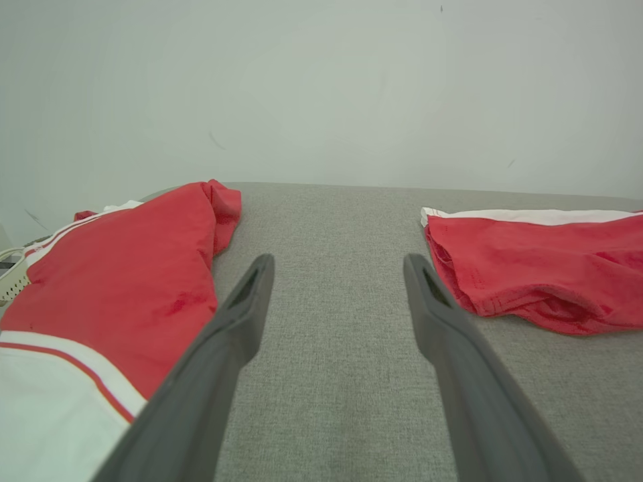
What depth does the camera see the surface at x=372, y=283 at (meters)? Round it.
0.25 m

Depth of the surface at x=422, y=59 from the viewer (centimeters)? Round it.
50 cm

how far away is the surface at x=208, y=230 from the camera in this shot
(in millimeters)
252 mm

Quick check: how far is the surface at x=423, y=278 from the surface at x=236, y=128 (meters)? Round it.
0.56 m

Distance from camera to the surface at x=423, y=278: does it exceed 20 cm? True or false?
false

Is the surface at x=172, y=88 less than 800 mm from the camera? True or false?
true

